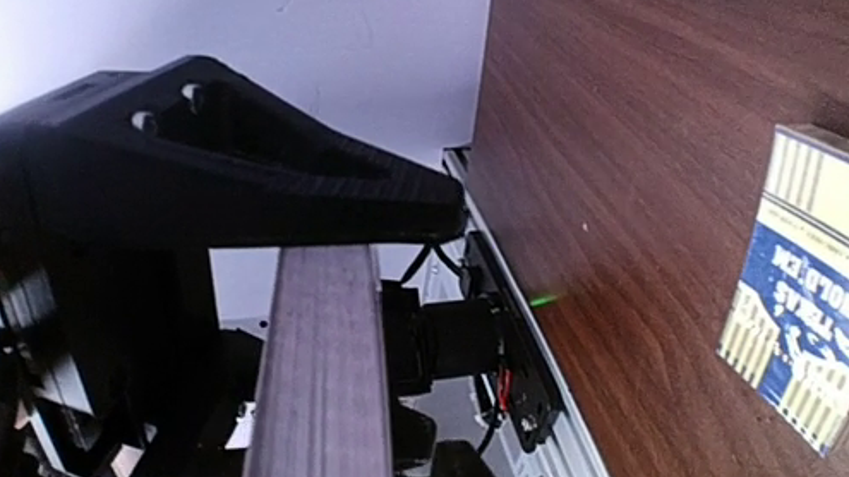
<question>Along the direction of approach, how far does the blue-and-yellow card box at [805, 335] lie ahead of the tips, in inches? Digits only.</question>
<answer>1.7</answer>
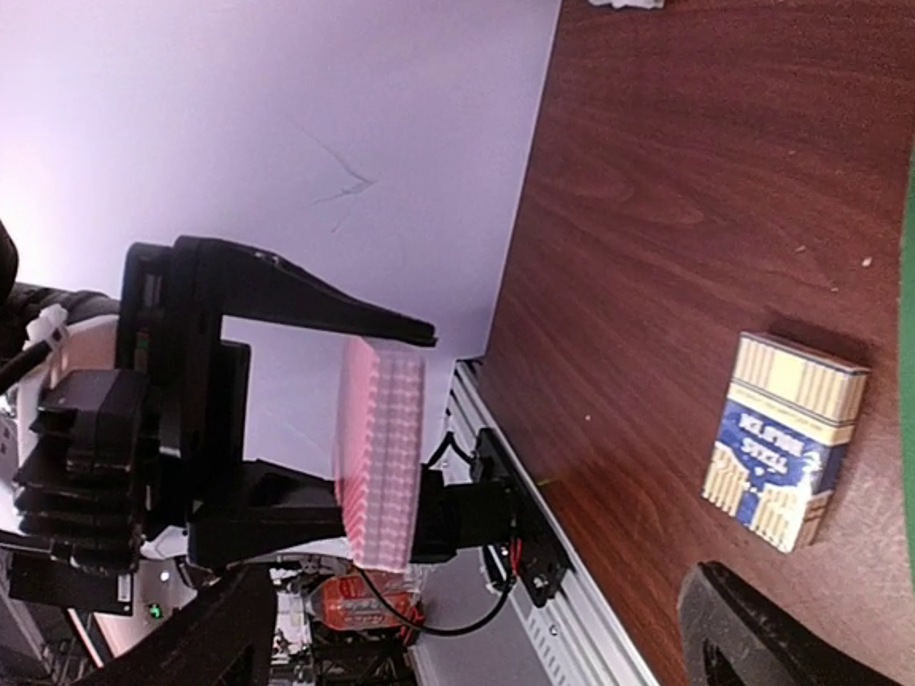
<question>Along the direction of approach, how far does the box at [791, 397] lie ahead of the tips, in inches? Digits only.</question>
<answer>4.6</answer>
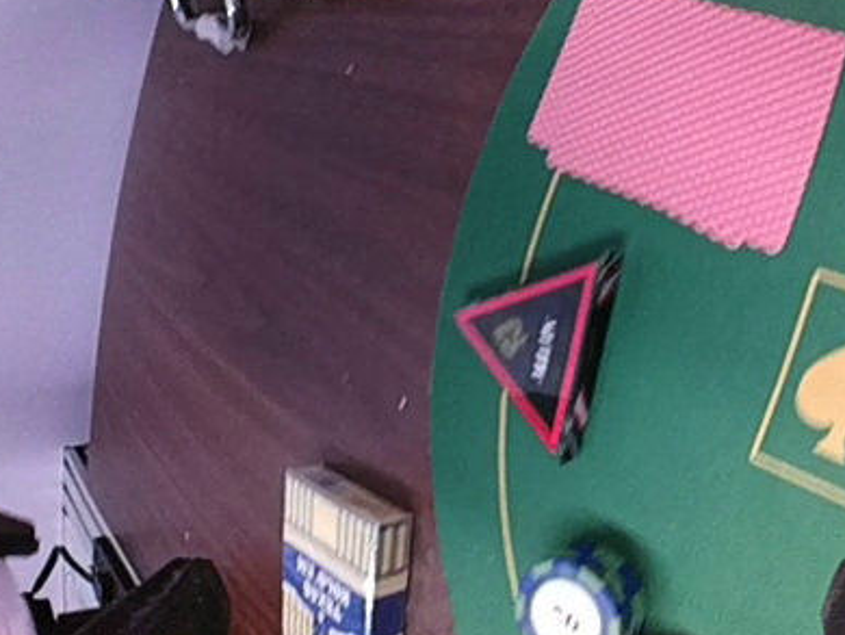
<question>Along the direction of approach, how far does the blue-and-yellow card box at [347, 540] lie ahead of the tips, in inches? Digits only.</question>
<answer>5.4</answer>
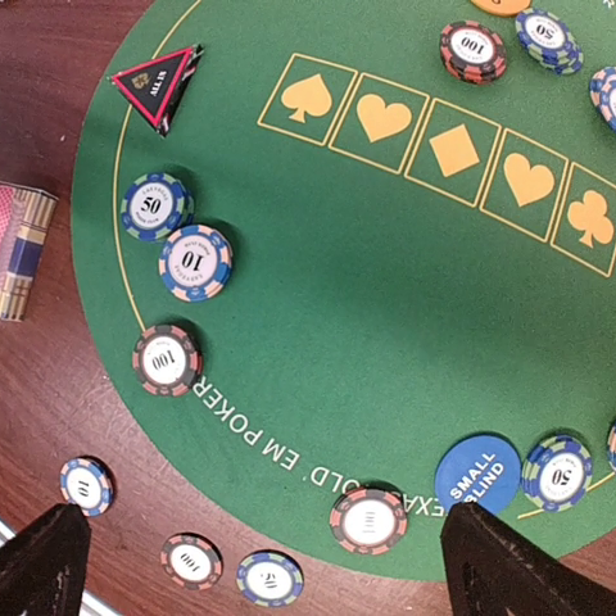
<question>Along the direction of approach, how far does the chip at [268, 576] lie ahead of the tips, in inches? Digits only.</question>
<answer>3.0</answer>
